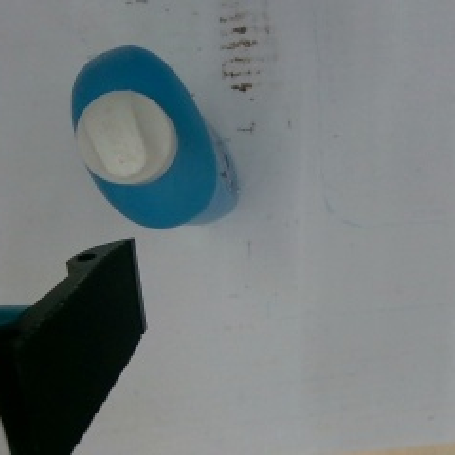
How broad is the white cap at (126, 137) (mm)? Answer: Approx. 32 millimeters
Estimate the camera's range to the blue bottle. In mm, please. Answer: Approx. 141 millimeters
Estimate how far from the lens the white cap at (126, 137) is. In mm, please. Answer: Approx. 135 millimeters
